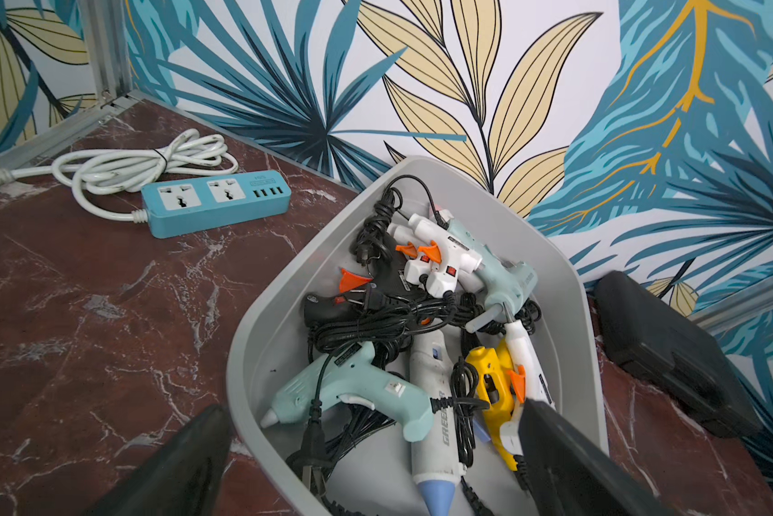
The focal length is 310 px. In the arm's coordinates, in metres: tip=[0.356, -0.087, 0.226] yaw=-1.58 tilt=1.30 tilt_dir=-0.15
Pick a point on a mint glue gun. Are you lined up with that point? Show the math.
Mint glue gun: at (355, 382)
Going straight down, the gripper lands at: (279, 485)
Gap right in the picture ≈ 0.056 m
Gap up in the picture ≈ 0.075 m
Picture right, in the arm's axes = (cos(yaw), sin(yaw)) = (cos(-1.58), sin(-1.58)) = (-0.009, -1.000)
Picture up, in the arm's axes = (-sin(yaw), cos(yaw)) = (1.000, -0.009)
Move = gap right * picture right + gap up * picture up = 0.056 * (-0.009, -1.000) + 0.075 * (1.000, -0.009) = (0.074, -0.057) m
Goal = tip + move = (0.356, -0.087) + (0.074, -0.057) = (0.430, -0.144) m
Distance to move = sqrt(0.074^2 + (-0.057)^2) = 0.093 m
Lined up (within 0.02 m)? 0.093 >= 0.02, so no
